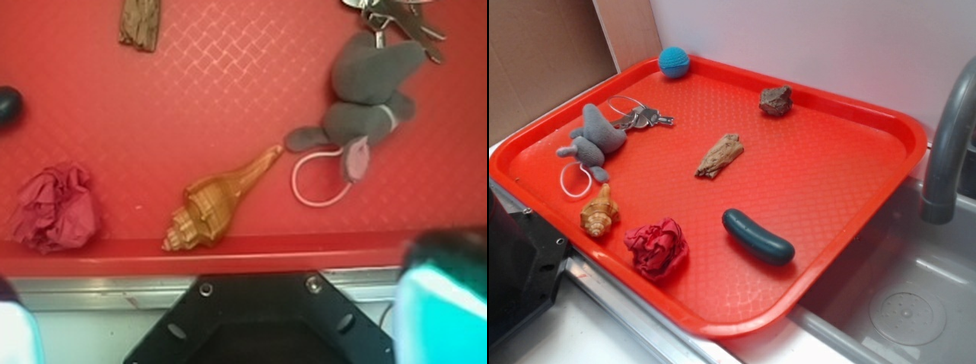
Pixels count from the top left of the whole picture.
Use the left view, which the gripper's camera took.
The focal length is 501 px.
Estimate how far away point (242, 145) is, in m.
0.298
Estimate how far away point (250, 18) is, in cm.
30.4
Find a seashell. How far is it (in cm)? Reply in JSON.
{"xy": [215, 201], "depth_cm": 27.2}
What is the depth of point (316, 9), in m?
0.305
